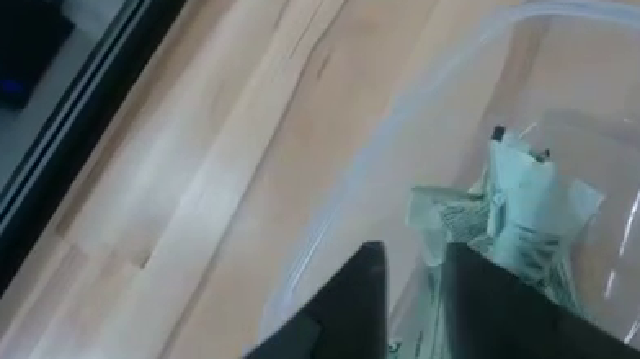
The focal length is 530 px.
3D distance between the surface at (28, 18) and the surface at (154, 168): 91.0 inches.
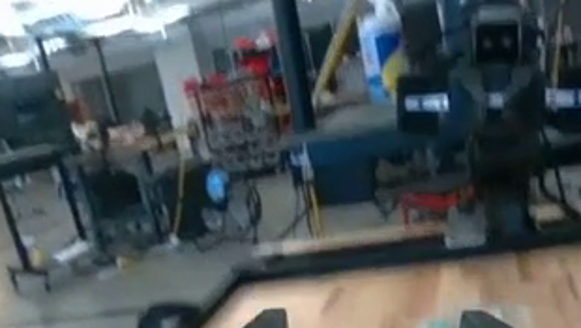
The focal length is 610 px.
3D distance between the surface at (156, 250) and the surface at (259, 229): 27.7 inches.
